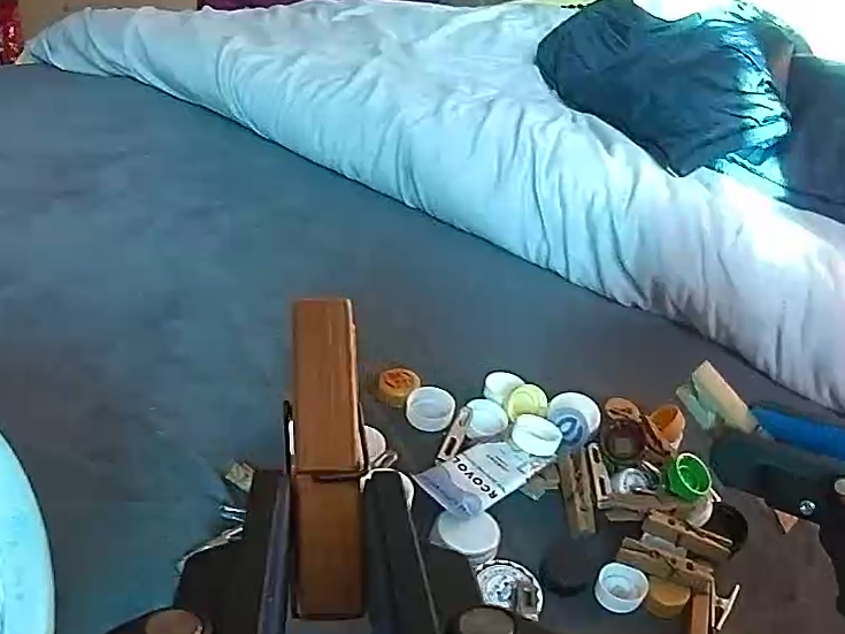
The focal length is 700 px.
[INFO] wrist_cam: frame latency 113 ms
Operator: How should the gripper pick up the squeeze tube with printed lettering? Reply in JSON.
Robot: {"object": "squeeze tube", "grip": "across the flat body", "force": "light", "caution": "don't squeeze out any contents"}
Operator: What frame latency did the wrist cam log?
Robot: The logged frame latency was 113 ms.
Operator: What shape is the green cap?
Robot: It's round, like a short open cylinder.
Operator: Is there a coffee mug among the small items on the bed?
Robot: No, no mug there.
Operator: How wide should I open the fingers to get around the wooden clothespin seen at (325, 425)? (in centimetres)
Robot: 1.2 cm
